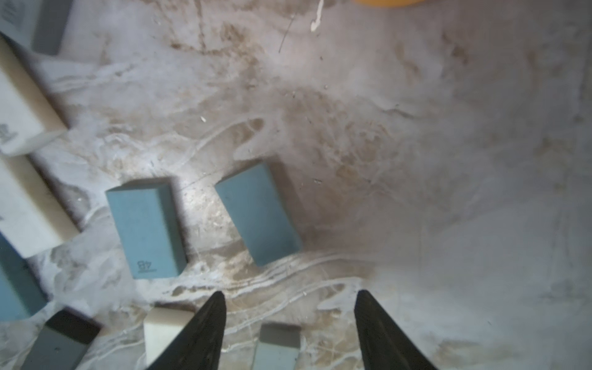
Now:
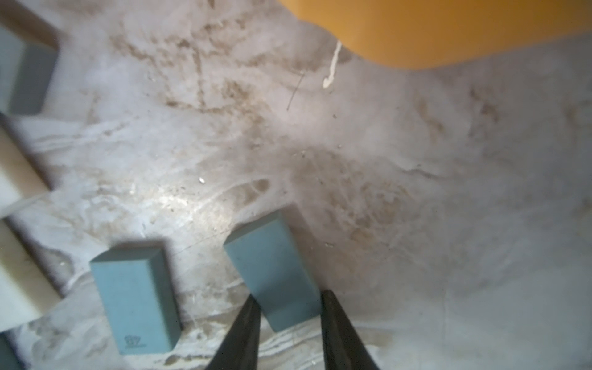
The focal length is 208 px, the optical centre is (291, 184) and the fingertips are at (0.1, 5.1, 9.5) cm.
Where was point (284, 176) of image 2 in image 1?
[277, 115]
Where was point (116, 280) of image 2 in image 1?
[129, 208]
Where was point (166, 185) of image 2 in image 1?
[171, 124]
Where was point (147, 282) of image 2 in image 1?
[156, 210]
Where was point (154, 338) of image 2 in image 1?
[163, 262]
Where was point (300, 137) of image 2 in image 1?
[290, 78]
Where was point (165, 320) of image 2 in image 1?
[172, 247]
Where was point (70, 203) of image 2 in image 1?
[86, 142]
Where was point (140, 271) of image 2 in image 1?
[150, 199]
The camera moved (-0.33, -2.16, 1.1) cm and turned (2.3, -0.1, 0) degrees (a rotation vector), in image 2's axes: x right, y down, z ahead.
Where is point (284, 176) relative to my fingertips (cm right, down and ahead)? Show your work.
Same point in image 1: (277, 115)
Lens distortion: small, but non-square pixels can throw off triangulation
Depth by eye ≈ 8.2 cm
Right of the camera = (x - centre x) · depth / focal length = (284 - 291) · 8.2 / 208 = -0.3 cm
Down from the camera = (y - centre y) · depth / focal length = (176 - 184) · 8.2 / 208 = -0.3 cm
Offset = (right, down, depth) - fingertips = (-0.3, -0.3, 8.2) - (0.1, 5.1, 9.5) = (-0.4, -5.4, -1.3) cm
Would closing now pinch that exact spot? no
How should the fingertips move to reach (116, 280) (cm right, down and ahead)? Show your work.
Same point in image 1: (129, 208)
Lens distortion: small
Corrected for the turn = (129, 208) rotated by (-2.3, 0.1, 0) degrees = (129, 216)
Disparity in y = 216 - 280 = -64 px
Pixels from centre = 216 - 184 = 32 px
Depth = (focal length · move down - pixels from centre · move ahead) / disparity = (208 · (-2.16) - 32 · 1.1) / (-64) = (-449.28 - 35.2) / (-64) = -484.48 / (-64) = 7.6 cm
Right of the camera ≈ -6.4 cm
Down from the camera ≈ 3.3 cm
Offset = (right, down, depth) - fingertips = (-6.4, 3.3, 7.6) - (0.1, 5.1, 9.5) = (-6.5, -1.8, -1.9) cm
Would closing now pinch that exact spot? no
